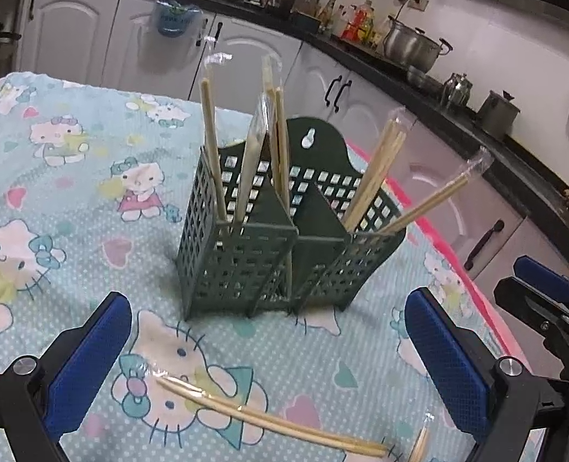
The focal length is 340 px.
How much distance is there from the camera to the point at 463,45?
116.9 cm

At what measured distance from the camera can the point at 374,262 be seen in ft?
0.995

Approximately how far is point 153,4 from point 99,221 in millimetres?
1168

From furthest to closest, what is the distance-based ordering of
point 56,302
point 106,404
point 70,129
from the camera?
point 70,129 > point 56,302 > point 106,404

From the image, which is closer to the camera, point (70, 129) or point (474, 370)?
point (474, 370)

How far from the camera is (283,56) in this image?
1.334 metres

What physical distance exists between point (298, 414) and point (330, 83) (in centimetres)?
113.7

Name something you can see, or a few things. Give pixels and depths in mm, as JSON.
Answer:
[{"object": "dark green basket", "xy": [291, 234], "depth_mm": 234}, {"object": "blue cat tablecloth", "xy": [7, 207], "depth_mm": 247}]

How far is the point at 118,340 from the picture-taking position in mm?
98

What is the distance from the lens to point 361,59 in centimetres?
100.9

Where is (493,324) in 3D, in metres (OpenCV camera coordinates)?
(0.320, 0.147, 0.429)

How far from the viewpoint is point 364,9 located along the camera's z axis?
1407mm

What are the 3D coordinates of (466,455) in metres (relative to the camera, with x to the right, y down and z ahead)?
(0.182, 0.224, 0.241)

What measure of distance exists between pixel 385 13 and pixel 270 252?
1.937m

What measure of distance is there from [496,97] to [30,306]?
125.8 centimetres

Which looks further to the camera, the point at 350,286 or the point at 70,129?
the point at 70,129

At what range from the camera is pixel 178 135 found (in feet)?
1.563

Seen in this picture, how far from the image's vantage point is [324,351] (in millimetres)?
291
